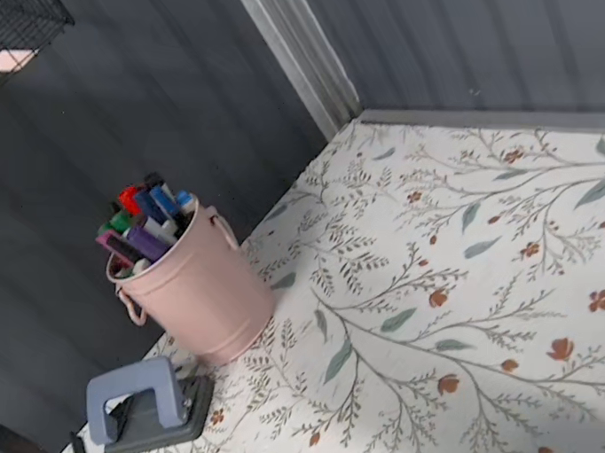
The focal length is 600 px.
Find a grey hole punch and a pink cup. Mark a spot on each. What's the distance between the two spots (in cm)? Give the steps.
Grey hole punch: pixel (161, 410), depth ≈ 47.7 cm
Pink cup: pixel (203, 292), depth ≈ 48.8 cm
Difference in the image plane ≈ 9.3 cm
Depth difference = 48.8 - 47.7 = 1.1 cm
Straight-line distance = sqrt(difference in the image plane^2 + depth difference^2) = sqrt(9.3^2 + 1.1^2) = 9.4 cm
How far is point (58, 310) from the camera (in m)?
0.612
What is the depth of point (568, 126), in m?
0.506
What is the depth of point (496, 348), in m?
0.393
